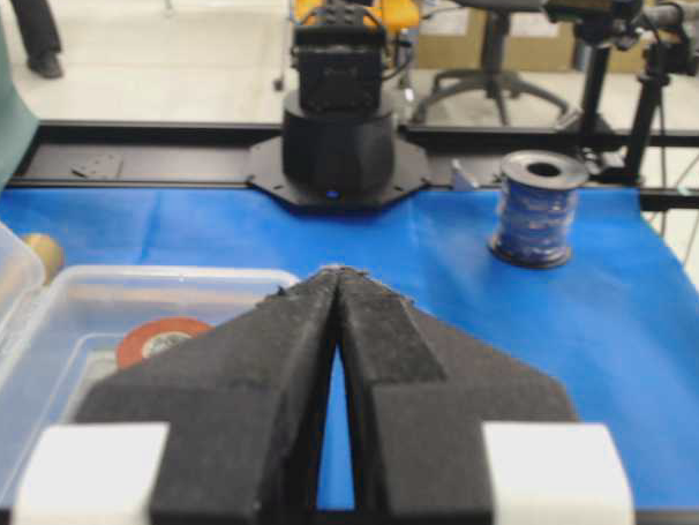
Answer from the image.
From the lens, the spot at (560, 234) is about 68.9 cm away.
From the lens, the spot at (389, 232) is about 74.2 cm away.
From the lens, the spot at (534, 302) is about 64.7 cm away.
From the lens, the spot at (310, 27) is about 71.2 cm away.
